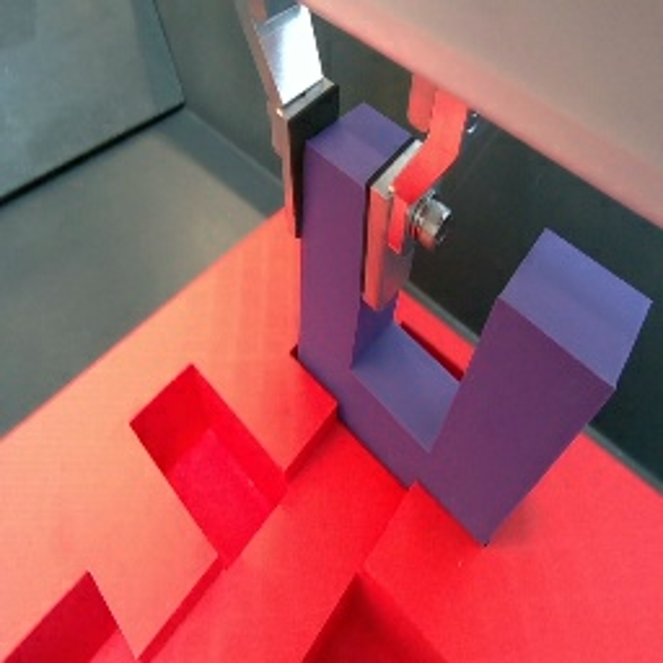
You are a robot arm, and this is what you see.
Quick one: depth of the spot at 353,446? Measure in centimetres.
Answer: 18.3 cm
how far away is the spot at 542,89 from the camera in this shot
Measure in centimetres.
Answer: 6.4 cm
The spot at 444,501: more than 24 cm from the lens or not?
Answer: no
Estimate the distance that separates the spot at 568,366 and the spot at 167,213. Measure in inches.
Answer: 12.0 in
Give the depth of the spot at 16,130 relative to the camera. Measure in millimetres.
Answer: 331 mm
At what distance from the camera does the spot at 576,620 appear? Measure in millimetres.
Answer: 141 mm
